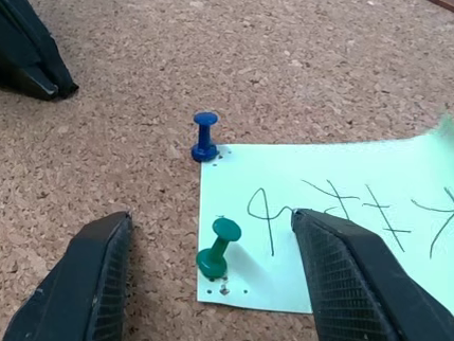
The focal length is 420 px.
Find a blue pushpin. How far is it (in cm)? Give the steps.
Pixel: (205, 137)
Edges: (204, 111), (204, 161)
Size in pixels = 161 - 111 = 50 px
Real size ≈ 1.4 cm
Distance = focal length * real size / size in pixels = 420 * 1.4 / 50 = 11.8 cm
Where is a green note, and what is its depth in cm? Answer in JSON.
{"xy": [327, 172], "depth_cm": 11.7}
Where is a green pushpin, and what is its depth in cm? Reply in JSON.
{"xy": [216, 251], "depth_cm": 9.5}
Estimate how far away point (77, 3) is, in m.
0.175
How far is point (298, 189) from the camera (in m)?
0.114
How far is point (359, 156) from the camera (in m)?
0.121
